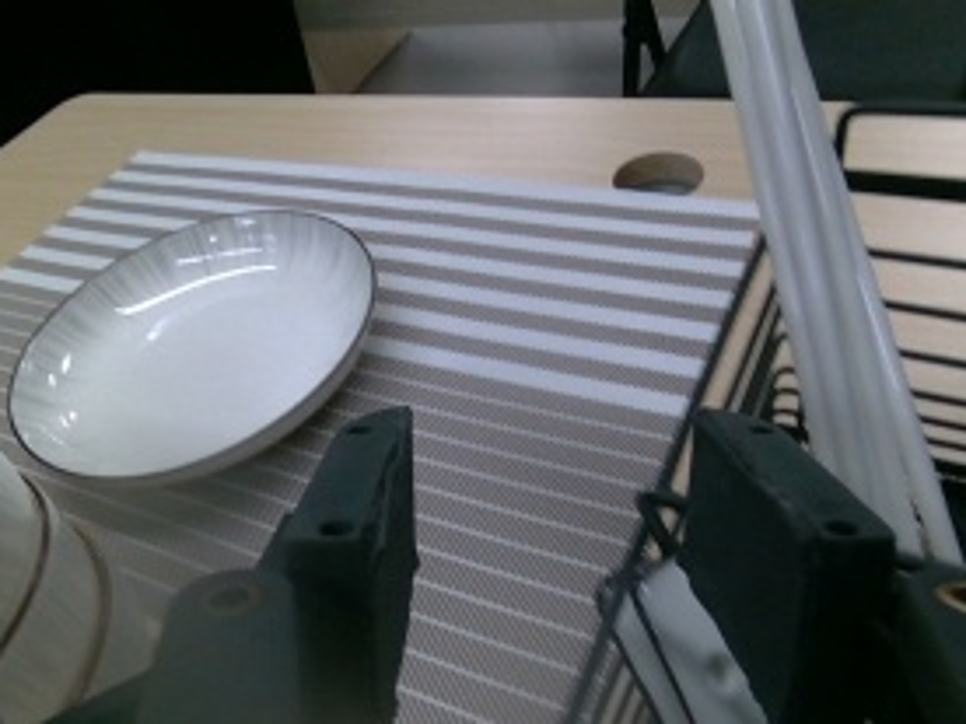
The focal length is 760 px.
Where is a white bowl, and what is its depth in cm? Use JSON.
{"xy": [194, 351], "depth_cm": 38.8}
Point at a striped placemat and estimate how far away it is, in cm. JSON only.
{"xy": [554, 292], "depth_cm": 37.4}
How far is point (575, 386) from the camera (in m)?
0.331
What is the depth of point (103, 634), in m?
0.216
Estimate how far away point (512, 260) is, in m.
0.397
